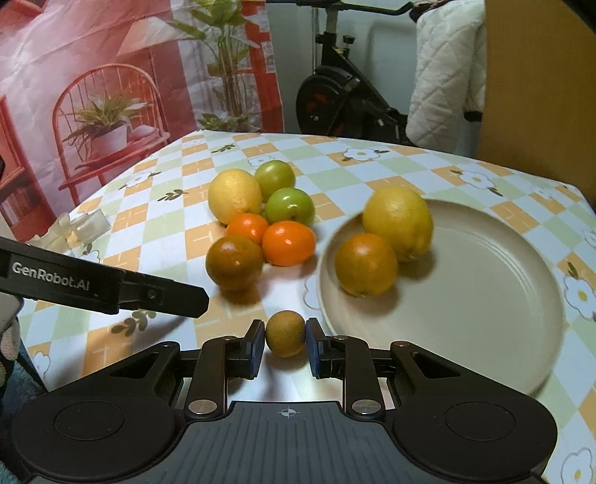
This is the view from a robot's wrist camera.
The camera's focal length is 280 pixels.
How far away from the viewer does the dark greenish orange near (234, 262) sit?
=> 19.8 cm
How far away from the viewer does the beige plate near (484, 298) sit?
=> 17.0 cm
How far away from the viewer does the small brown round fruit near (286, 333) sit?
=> 13.6 cm
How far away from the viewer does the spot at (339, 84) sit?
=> 101.5 cm
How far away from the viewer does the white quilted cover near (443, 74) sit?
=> 51.1 cm
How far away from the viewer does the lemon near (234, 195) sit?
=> 25.2 cm
